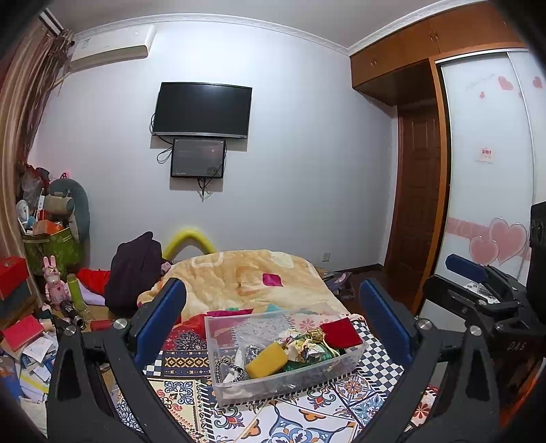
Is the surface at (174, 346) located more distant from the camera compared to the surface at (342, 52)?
no
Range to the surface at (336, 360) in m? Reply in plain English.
The surface at (336, 360) is at a depth of 0.26 m.
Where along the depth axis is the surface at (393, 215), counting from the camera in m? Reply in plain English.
Relative to the camera, the surface at (393, 215) sits at a depth of 2.18 m.
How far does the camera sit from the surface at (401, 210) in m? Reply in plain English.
The camera is separated from the surface at (401, 210) by 2.07 m.
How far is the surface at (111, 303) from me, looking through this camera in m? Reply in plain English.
In this image, the depth of the surface at (111, 303) is roughly 0.62 m.
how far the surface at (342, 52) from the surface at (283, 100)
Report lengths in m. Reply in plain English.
Going straight from the surface at (342, 52) to the surface at (283, 100) covers 1.06 m.
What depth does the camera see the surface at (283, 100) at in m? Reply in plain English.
The surface at (283, 100) is at a depth of 1.60 m.
